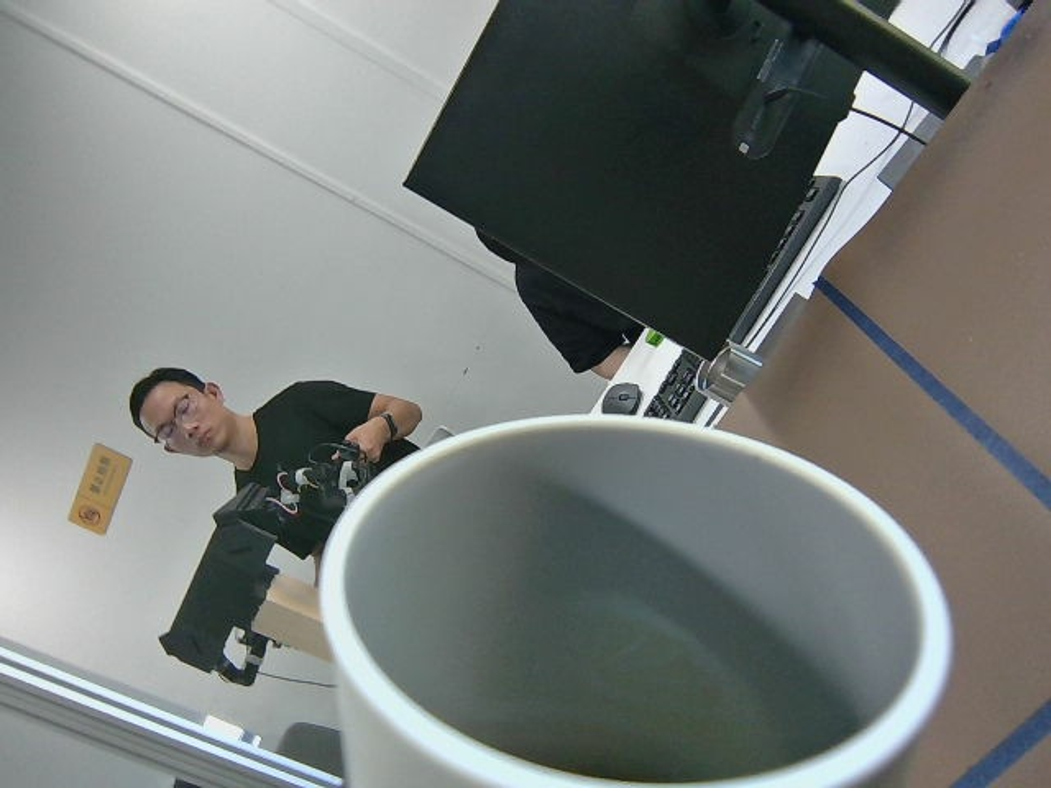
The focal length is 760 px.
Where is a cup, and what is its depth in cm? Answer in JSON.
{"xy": [570, 600], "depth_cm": 15.3}
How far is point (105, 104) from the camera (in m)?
2.447
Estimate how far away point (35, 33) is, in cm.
237.6
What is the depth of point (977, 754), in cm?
32.4
